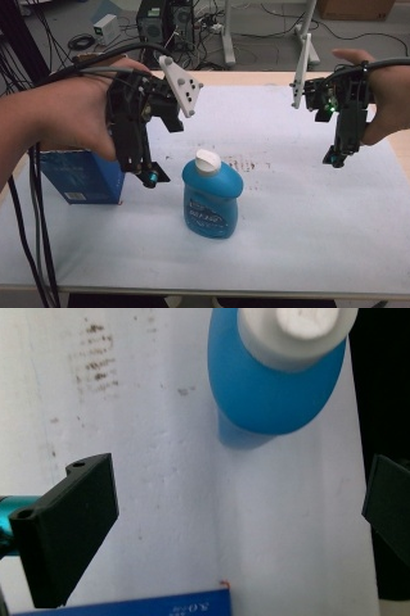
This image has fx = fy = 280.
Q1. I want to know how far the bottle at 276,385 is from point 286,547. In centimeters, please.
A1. About 20.7 cm

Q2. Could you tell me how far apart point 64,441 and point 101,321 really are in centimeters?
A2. About 12.0 cm

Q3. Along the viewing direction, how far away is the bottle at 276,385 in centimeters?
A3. About 9.1 cm

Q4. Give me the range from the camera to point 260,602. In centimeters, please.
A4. About 26.1 cm

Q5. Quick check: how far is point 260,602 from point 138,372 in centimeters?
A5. About 24.6 cm

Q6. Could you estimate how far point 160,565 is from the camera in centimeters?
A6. About 26.5 cm

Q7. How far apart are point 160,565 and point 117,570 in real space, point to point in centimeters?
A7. About 4.2 cm

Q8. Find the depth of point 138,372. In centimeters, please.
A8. About 26.4 cm

